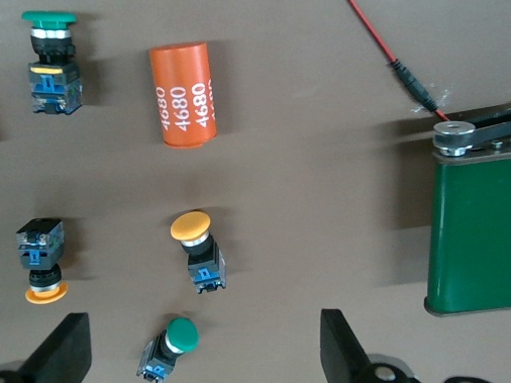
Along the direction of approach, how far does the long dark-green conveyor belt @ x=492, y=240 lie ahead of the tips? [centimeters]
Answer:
16.1 centimeters ahead.
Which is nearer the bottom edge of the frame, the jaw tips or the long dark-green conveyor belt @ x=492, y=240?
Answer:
The jaw tips are closer to the bottom edge than the long dark-green conveyor belt @ x=492, y=240.
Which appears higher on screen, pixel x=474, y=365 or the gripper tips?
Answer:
In the image, the gripper tips appear higher than pixel x=474, y=365.
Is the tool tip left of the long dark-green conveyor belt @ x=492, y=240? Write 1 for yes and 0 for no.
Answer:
1
